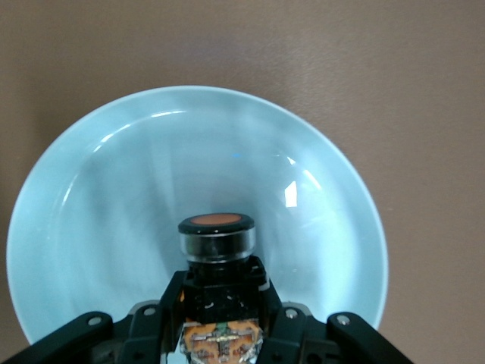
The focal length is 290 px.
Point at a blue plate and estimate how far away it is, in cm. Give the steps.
Location: (91, 197)
Edges: (12, 218), (372, 202)
Apparent size = √((372 - 12)² + (218 - 202)²) = 360 px
True size ≈ 17.1 cm
Depth = focal length · true size / apparent size = 290 · 17.1 / 360 = 13.8 cm
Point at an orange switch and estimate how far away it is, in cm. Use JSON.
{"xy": [217, 239], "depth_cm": 12.2}
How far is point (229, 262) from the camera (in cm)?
12.5
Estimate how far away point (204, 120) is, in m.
0.14
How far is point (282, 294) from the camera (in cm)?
15.5
